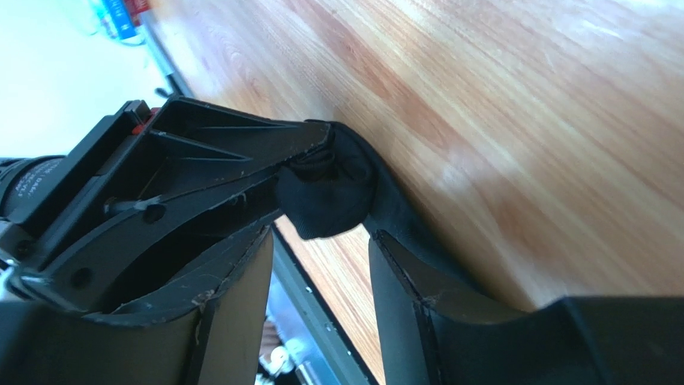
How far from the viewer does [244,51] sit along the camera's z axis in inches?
9.63

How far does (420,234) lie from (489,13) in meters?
0.084

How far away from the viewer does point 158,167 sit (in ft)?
0.552

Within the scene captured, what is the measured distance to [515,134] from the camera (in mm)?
96

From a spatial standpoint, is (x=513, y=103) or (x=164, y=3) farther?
(x=164, y=3)

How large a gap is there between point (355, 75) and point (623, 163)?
92 mm

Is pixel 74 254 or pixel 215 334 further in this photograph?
pixel 74 254

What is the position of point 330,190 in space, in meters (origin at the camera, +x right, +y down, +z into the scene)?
(-0.005, -0.001, 0.156)

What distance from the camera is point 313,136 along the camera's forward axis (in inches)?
6.66

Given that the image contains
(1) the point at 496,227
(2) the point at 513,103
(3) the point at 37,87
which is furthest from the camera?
(3) the point at 37,87

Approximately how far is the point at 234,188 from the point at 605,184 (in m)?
0.122

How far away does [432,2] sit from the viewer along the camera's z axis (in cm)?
10.0

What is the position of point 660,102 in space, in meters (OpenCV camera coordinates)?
(0.054, -0.015, 0.068)

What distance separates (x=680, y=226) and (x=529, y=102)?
0.120ft

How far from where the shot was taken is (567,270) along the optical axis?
10.1cm

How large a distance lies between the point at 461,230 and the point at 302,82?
0.350 feet

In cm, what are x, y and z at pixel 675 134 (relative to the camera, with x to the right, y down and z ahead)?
(5.7, -1.0, 6.9)

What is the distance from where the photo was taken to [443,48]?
10.4 centimetres

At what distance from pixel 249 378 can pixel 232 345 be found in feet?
0.094

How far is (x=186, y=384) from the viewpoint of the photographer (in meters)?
0.064

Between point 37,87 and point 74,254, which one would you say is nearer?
point 74,254

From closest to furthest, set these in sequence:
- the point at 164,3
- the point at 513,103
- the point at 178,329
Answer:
1. the point at 178,329
2. the point at 513,103
3. the point at 164,3

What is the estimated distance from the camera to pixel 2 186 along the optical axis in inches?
6.60
